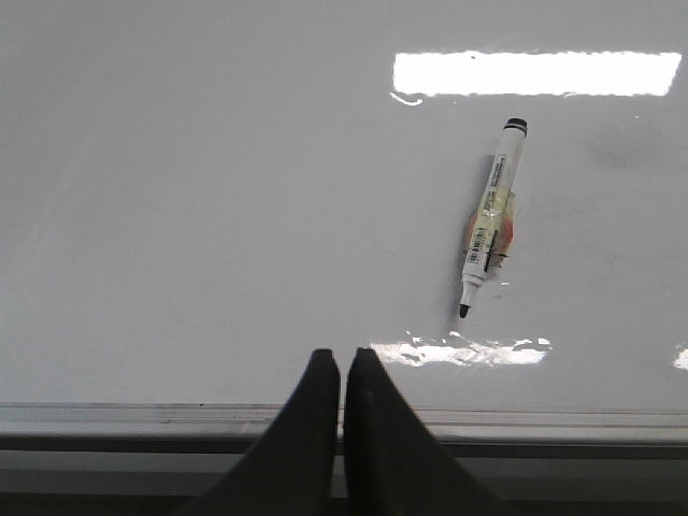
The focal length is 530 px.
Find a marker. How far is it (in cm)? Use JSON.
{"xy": [496, 198], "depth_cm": 34.2}
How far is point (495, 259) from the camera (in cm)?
34.8
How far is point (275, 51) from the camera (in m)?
0.403
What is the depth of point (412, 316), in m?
0.346
